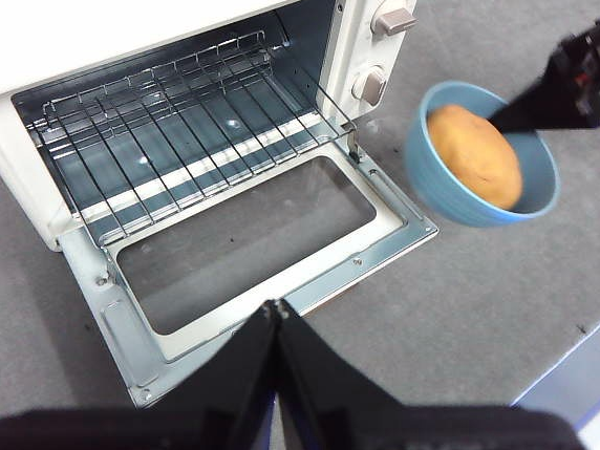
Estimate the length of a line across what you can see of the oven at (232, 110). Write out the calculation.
Physical size ≈ 37.1 cm
Edge pixels: (35, 226), (414, 5)
Apparent size = √((414 - 35)² + (226 - 5)²) = 439 px
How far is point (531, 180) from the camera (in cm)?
42.6
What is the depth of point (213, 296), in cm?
43.3
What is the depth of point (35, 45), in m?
0.287
